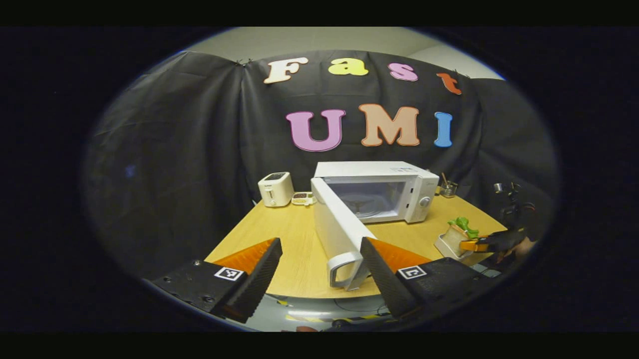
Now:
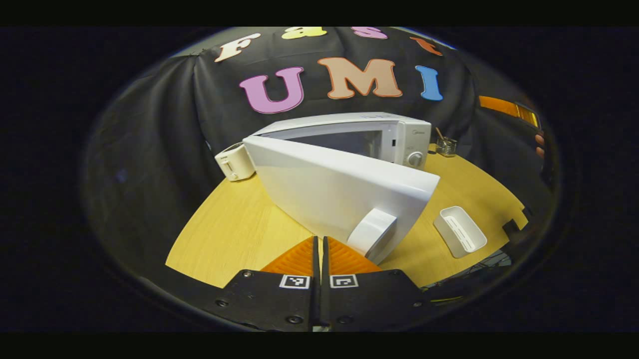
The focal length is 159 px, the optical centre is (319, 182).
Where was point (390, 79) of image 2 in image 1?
[412, 128]
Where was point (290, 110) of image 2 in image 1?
[327, 151]
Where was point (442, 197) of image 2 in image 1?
[439, 227]
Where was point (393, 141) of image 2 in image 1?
[411, 189]
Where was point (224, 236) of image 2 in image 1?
hidden
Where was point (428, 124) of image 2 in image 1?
[437, 177]
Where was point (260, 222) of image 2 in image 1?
[307, 241]
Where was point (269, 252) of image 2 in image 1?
[320, 262]
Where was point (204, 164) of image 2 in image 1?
[237, 186]
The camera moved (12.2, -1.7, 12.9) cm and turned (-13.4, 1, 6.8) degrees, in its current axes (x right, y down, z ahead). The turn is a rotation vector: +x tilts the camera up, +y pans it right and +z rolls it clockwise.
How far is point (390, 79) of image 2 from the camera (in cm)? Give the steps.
Match in image 1: (412, 128)
Lens distortion: too large to triangulate
Depth by eye ≈ 50.8 cm
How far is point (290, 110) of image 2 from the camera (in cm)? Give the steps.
Match in image 1: (327, 151)
Lens distortion: too large to triangulate
Depth by eye ≈ 61.9 cm
